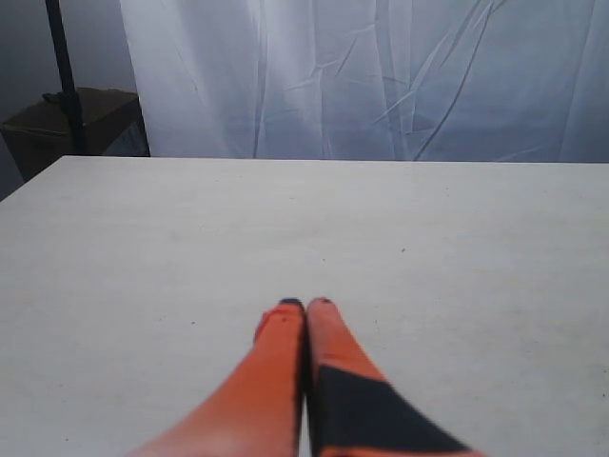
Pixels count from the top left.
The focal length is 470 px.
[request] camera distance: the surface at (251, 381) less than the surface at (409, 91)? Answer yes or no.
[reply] yes
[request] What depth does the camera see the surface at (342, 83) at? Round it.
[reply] 78 cm
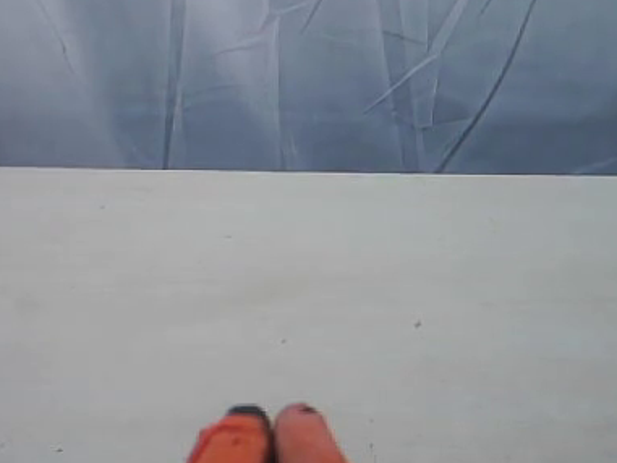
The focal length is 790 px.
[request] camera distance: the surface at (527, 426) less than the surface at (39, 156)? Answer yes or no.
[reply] yes
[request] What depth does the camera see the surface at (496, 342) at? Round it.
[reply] 48 cm
